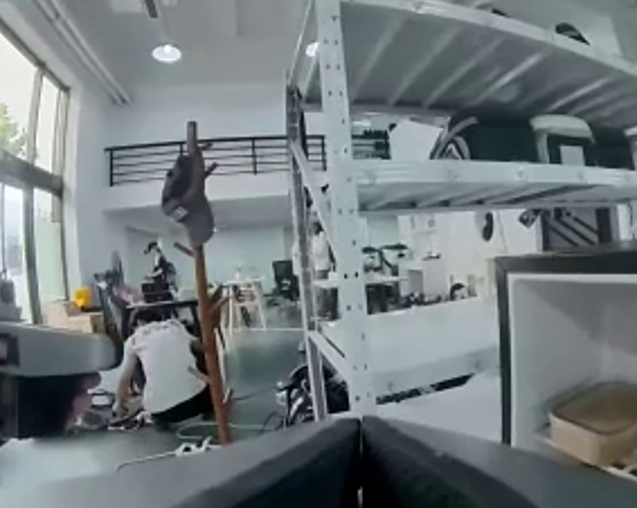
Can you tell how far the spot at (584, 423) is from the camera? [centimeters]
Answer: approx. 32 centimeters
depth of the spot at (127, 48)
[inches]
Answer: approx. 204 inches
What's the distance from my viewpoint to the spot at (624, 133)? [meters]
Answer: approx. 1.07 meters
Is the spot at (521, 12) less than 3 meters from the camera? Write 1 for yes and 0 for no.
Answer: 1
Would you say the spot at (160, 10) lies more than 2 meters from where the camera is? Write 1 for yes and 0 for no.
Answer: 1
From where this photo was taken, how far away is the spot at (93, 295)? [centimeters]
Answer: approx. 551 centimeters
